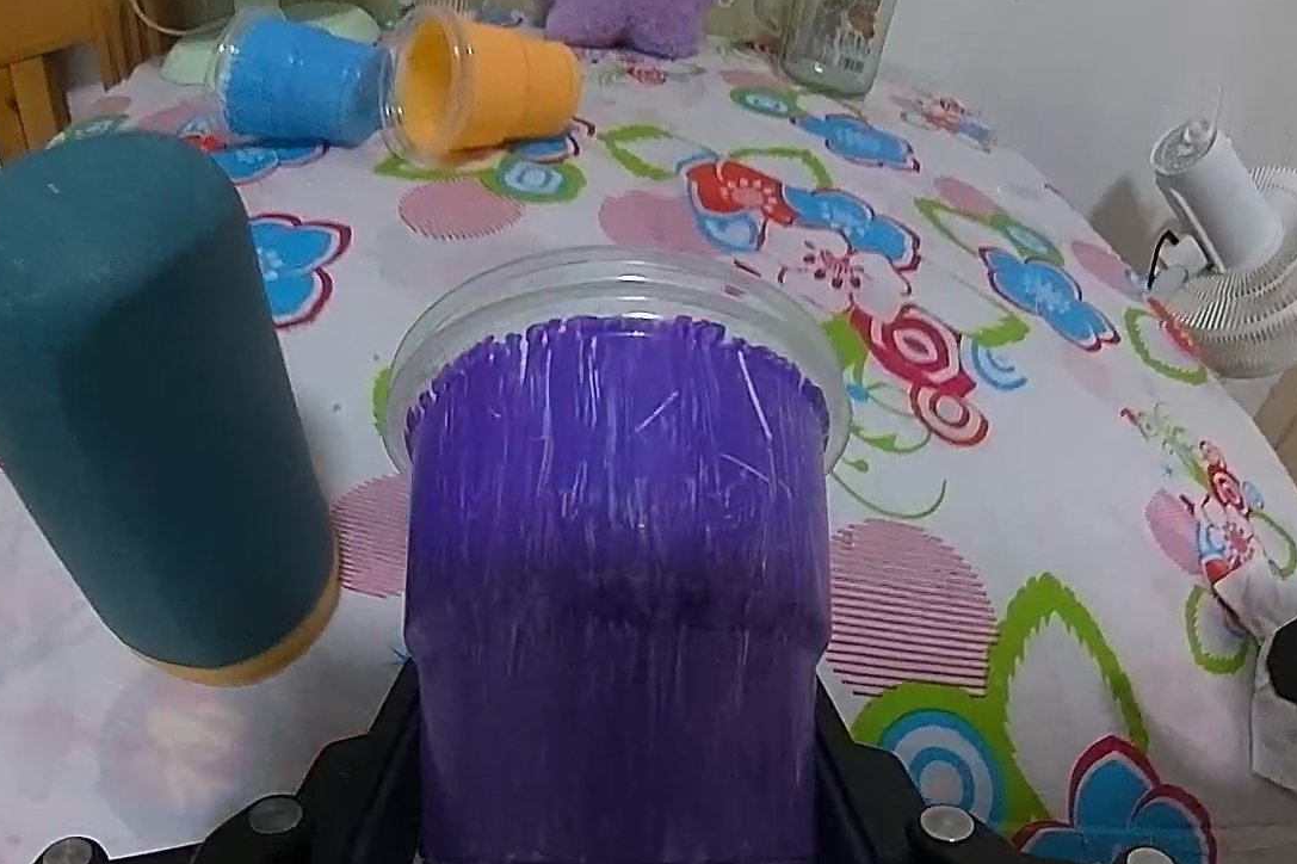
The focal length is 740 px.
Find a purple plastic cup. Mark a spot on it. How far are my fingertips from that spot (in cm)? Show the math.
Where the fingertips would meet: pixel (600, 675), depth ≈ 13.1 cm
Purple plastic cup: pixel (612, 431), depth ≈ 8.8 cm
Forward = object depth - fingertip depth = 8.8 - 13.1 = -4.3 cm
Right of the fingertips ≈ 0.1 cm
Down from the fingertips ≈ -4.1 cm
Straight-line distance = √(forward² + right² + down²) = √((-4.3)² + 0.1² + (-4.1)²) = 5.9 cm
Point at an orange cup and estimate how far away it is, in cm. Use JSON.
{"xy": [467, 86], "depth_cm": 28.0}
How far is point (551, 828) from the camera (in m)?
0.07
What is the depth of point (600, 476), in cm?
8.6
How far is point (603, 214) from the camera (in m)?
0.30
